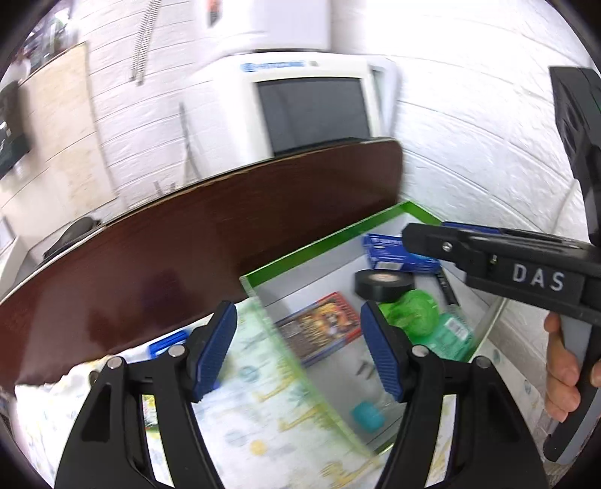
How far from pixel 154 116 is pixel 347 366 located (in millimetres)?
742

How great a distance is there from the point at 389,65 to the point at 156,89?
1.975ft

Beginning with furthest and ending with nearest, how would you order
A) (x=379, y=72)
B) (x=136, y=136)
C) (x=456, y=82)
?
(x=136, y=136) → (x=379, y=72) → (x=456, y=82)

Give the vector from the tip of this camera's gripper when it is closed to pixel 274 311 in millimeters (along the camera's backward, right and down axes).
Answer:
(-143, -33, 45)

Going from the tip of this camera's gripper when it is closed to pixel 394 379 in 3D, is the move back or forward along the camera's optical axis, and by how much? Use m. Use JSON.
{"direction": "back", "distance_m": 0.062}

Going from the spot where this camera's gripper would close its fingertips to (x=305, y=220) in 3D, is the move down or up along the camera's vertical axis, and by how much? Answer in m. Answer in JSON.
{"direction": "up", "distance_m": 0.066}

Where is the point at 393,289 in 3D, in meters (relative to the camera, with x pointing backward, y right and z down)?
(-0.222, 0.094, 0.045)

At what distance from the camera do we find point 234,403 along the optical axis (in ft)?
0.644

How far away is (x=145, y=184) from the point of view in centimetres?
58.4

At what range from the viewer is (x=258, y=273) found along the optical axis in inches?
10.74

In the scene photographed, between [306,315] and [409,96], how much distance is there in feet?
1.069

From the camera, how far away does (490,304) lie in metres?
0.234

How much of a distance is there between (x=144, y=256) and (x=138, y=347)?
5.68 inches

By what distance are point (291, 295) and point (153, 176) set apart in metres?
0.603

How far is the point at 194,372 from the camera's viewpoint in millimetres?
66

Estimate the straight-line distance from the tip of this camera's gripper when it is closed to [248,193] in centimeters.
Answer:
13.9

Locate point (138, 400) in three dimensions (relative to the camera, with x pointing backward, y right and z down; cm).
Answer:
(-5.4, -6.0, 5.7)

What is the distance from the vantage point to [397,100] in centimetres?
27.1

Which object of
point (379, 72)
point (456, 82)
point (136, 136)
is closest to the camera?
point (456, 82)

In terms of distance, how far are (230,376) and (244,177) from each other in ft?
0.702

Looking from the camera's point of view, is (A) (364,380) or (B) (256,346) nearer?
(A) (364,380)

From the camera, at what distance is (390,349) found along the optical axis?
0.253 feet

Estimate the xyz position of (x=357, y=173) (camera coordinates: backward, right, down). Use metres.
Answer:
(-0.283, 0.072, -0.094)

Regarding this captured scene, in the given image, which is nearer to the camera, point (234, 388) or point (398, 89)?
point (234, 388)

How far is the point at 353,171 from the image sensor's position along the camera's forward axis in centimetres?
27.8

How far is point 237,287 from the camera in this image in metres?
0.289

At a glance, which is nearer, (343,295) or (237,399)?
(237,399)
